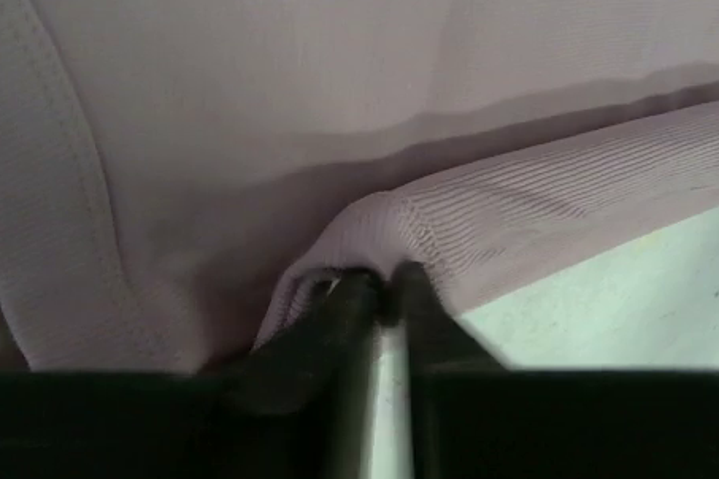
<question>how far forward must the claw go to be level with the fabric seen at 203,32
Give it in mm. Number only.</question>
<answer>20</answer>
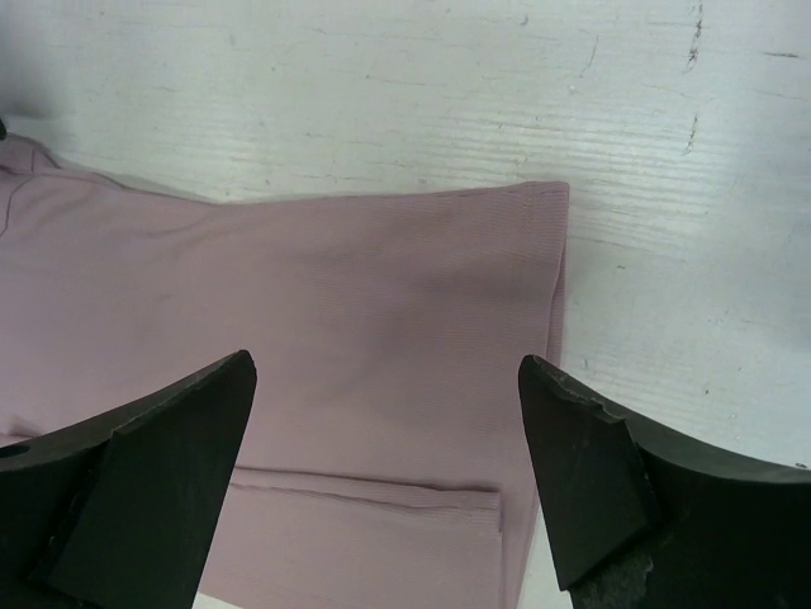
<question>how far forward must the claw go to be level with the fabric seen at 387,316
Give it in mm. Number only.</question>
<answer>79</answer>
